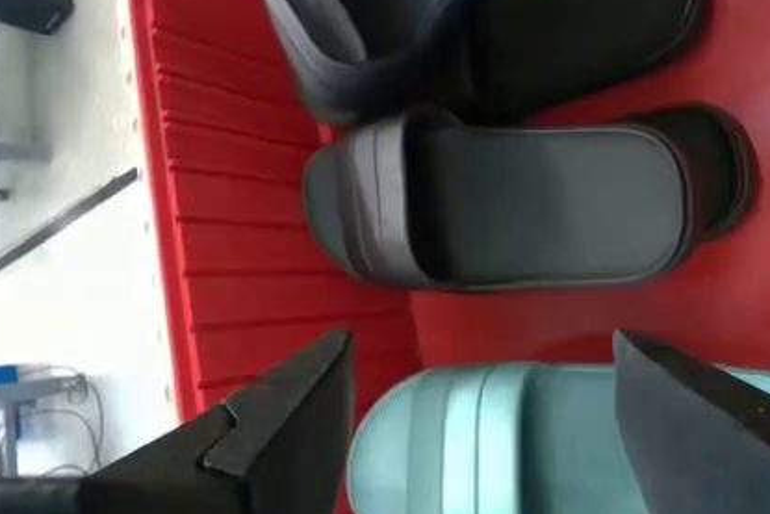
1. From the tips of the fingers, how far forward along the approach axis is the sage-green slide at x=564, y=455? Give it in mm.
152 millimetres
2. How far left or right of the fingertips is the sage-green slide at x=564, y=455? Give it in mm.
right by 52 millimetres
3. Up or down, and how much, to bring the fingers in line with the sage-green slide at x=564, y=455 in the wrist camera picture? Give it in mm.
down by 142 millimetres
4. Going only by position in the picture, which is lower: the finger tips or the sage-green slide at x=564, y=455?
the sage-green slide at x=564, y=455
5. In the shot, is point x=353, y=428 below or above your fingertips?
below
